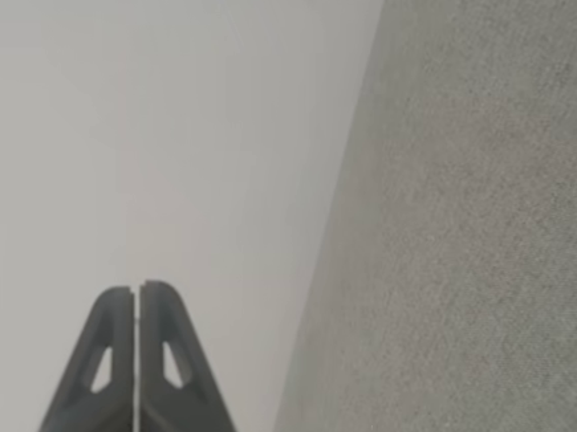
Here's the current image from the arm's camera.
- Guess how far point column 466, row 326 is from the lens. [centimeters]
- approx. 28.9 cm
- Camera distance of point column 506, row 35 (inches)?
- approx. 10.4 in
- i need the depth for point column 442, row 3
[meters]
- approx. 0.320 m
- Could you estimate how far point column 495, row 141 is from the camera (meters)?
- approx. 0.271 m
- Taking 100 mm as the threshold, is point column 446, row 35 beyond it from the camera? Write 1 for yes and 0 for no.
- 1
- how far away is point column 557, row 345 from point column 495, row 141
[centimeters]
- approx. 7.9 cm
